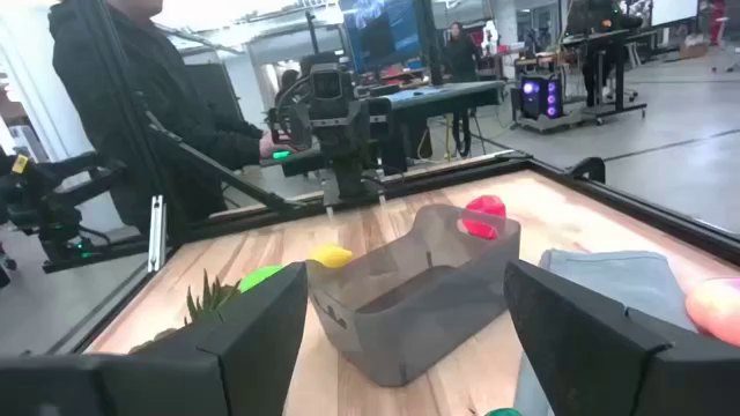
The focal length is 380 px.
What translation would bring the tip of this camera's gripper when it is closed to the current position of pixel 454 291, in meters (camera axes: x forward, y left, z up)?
(0.206, -0.060, -0.051)

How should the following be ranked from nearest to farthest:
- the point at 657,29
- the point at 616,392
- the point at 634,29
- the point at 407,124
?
the point at 616,392, the point at 407,124, the point at 634,29, the point at 657,29

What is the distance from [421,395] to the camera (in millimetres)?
296

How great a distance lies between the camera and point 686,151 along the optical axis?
3017 mm

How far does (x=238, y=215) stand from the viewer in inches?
31.66

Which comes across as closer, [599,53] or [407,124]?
[407,124]

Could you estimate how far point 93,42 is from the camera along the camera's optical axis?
24.59 inches

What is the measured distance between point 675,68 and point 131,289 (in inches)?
261.93

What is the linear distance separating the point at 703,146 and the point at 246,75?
4303mm

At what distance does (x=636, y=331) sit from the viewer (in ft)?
0.208

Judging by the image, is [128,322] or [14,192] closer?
[128,322]

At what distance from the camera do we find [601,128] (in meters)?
3.968

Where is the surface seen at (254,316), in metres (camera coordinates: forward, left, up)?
(0.071, 0.022, -0.020)

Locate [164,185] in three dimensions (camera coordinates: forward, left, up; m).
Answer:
(0.715, 0.395, 0.046)

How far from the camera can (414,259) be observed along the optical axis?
0.461 meters

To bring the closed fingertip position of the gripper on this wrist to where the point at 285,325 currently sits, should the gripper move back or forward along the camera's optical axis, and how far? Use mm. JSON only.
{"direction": "back", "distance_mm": 24}

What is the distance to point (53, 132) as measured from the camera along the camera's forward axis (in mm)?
3045

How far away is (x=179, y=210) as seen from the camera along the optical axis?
73.7 cm

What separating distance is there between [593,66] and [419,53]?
4004 mm

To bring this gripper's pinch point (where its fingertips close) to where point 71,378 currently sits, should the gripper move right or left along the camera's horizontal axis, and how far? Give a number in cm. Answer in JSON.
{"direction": "left", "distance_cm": 3.9}

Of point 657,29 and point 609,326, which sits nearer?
point 609,326

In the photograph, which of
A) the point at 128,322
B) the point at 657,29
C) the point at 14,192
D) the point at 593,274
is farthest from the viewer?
the point at 657,29

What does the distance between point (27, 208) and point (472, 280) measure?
0.827m

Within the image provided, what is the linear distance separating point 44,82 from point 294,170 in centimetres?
320.7

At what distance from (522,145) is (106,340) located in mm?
4126

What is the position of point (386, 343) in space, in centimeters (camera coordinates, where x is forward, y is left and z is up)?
(28.5, -1.2, -10.2)

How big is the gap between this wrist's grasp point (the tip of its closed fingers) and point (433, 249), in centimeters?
36.5
